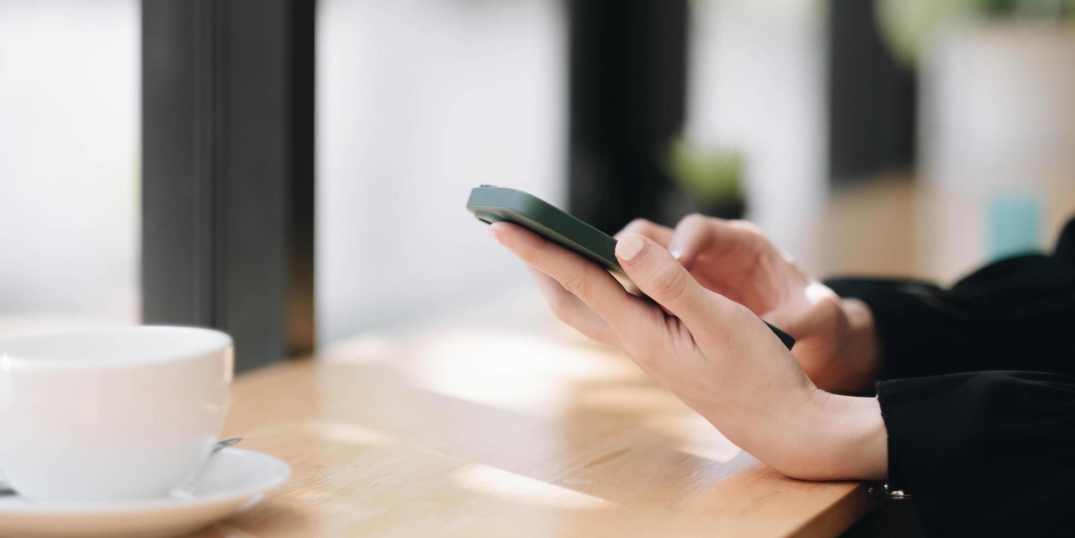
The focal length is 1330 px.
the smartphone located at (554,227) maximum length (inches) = 6
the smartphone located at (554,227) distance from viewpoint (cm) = 53
